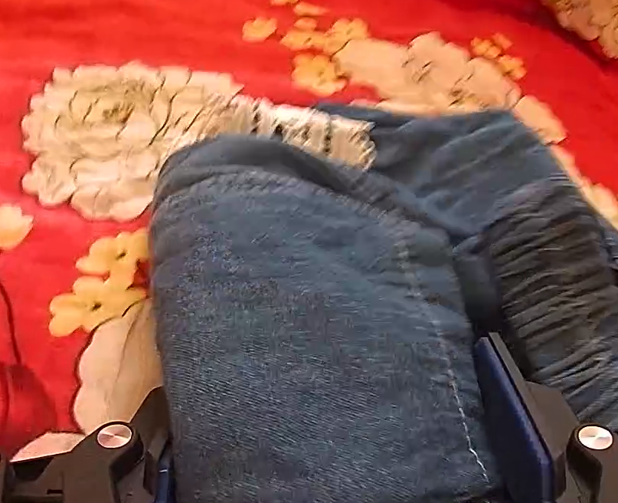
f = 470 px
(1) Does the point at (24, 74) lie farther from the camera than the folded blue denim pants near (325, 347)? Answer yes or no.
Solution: Yes
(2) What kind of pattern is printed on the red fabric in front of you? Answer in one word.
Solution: Floral
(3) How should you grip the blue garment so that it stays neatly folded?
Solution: Gently, holding all the layers together.
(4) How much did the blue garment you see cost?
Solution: I can't tell its price from what I see.
